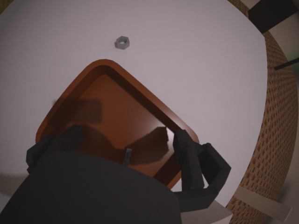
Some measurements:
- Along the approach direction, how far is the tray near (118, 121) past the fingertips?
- 1.9 cm.
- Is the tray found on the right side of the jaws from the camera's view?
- No.
